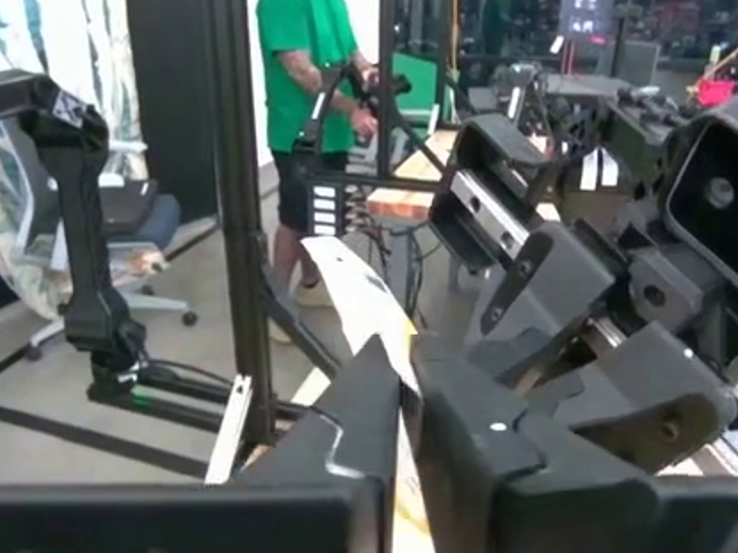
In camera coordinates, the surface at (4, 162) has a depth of 227cm.
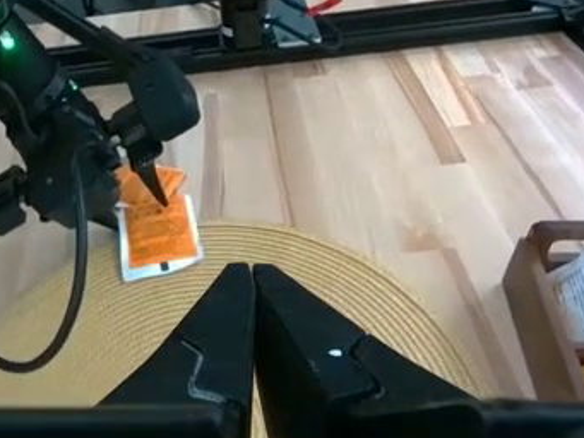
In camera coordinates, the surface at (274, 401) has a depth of 9cm.
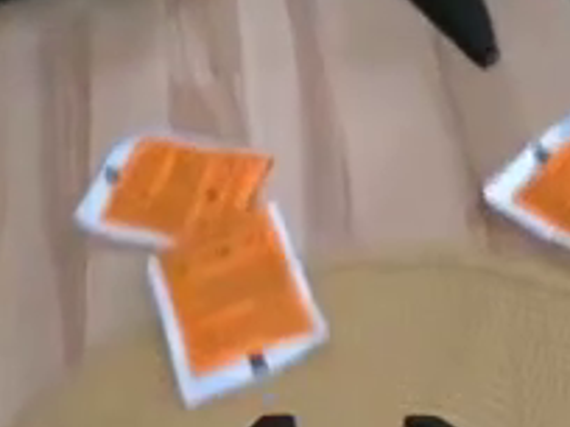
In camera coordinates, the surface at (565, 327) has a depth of 36cm.
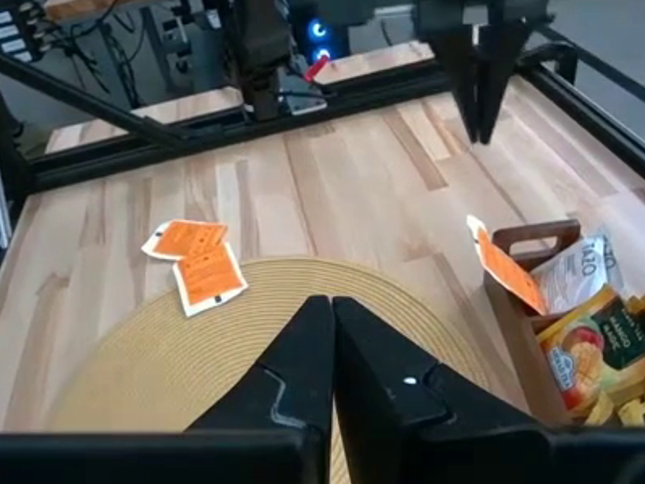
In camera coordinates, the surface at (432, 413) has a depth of 6cm.
